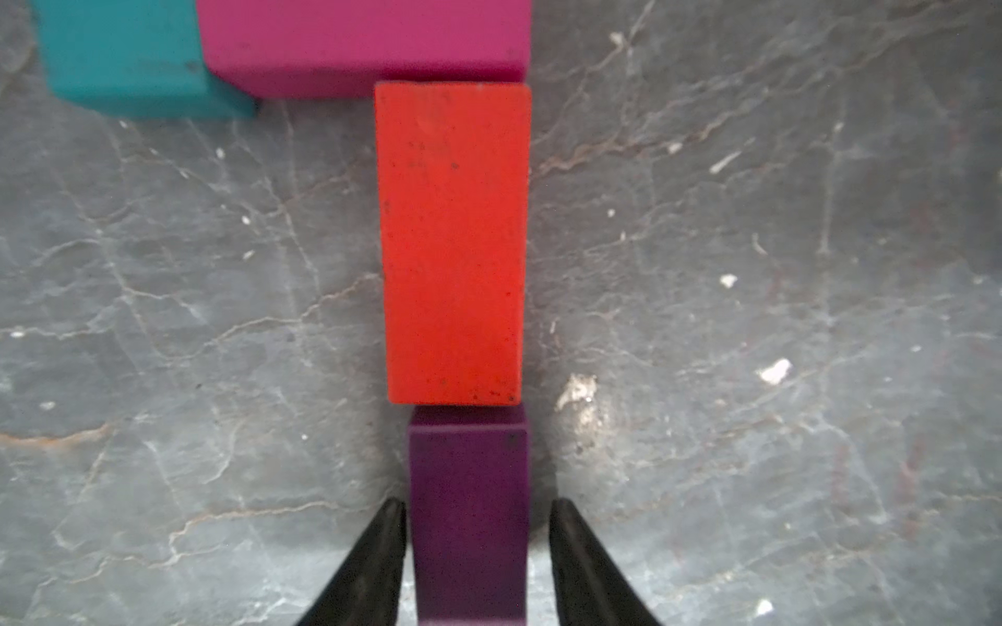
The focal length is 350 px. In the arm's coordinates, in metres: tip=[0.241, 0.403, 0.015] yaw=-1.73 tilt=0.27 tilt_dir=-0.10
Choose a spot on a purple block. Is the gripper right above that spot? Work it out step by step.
Purple block: at (469, 465)
Going straight down, the gripper lands at: (488, 514)
Offset right in the image ≈ -0.004 m
Offset up in the image ≈ 0.024 m
Image right, in the arm's axes = (cos(yaw), sin(yaw)) = (cos(-1.73), sin(-1.73)) = (-0.159, -0.987)
Image up, in the arm's axes = (-sin(yaw), cos(yaw)) = (0.987, -0.159)
Move = offset right * image right + offset up * image up = -0.004 * (-0.159, -0.987) + 0.024 * (0.987, -0.159) = (0.024, 0.000) m
Goal = tip + move = (0.241, 0.403) + (0.024, 0.000) = (0.265, 0.403) m
Distance to move = sqrt(0.024^2 + 0.000^2) = 0.024 m
Lined up (within 0.02 m)? 0.024 >= 0.02, so no
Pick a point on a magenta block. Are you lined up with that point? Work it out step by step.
Magenta block: at (362, 39)
Going straight down, the gripper lands at: (488, 514)
Offset right in the image ≈ -0.023 m
Offset up in the image ≈ 0.102 m
Image right, in the arm's axes = (cos(yaw), sin(yaw)) = (cos(-1.73), sin(-1.73)) = (-0.159, -0.987)
Image up, in the arm's axes = (-sin(yaw), cos(yaw)) = (0.987, -0.159)
Move = offset right * image right + offset up * image up = -0.023 * (-0.159, -0.987) + 0.102 * (0.987, -0.159) = (0.104, 0.006) m
Goal = tip + move = (0.241, 0.403) + (0.104, 0.006) = (0.345, 0.409) m
Distance to move = sqrt(0.104^2 + 0.006^2) = 0.104 m
Lined up (within 0.02 m)? 0.104 >= 0.02, so no
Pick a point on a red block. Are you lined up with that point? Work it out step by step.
Red block: at (453, 243)
Going straight down, the gripper lands at: (488, 514)
Offset right in the image ≈ -0.008 m
Offset up in the image ≈ 0.068 m
Image right, in the arm's axes = (cos(yaw), sin(yaw)) = (cos(-1.73), sin(-1.73)) = (-0.159, -0.987)
Image up, in the arm's axes = (-sin(yaw), cos(yaw)) = (0.987, -0.159)
Move = offset right * image right + offset up * image up = -0.008 * (-0.159, -0.987) + 0.068 * (0.987, -0.159) = (0.068, -0.003) m
Goal = tip + move = (0.241, 0.403) + (0.068, -0.003) = (0.309, 0.400) m
Distance to move = sqrt(0.068^2 + (-0.003)^2) = 0.068 m
Lined up (within 0.02 m)? 0.068 >= 0.02, so no
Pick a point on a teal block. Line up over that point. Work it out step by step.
Teal block: at (124, 53)
Going straight down, the gripper lands at: (488, 514)
Offset right in the image ≈ -0.067 m
Offset up in the image ≈ 0.100 m
Image right, in the arm's axes = (cos(yaw), sin(yaw)) = (cos(-1.73), sin(-1.73)) = (-0.159, -0.987)
Image up, in the arm's axes = (-sin(yaw), cos(yaw)) = (0.987, -0.159)
Move = offset right * image right + offset up * image up = -0.067 * (-0.159, -0.987) + 0.100 * (0.987, -0.159) = (0.109, 0.050) m
Goal = tip + move = (0.241, 0.403) + (0.109, 0.050) = (0.350, 0.453) m
Distance to move = sqrt(0.109^2 + 0.050^2) = 0.120 m
Lined up to begin with (within 0.02 m)? 0.120 >= 0.02, so no
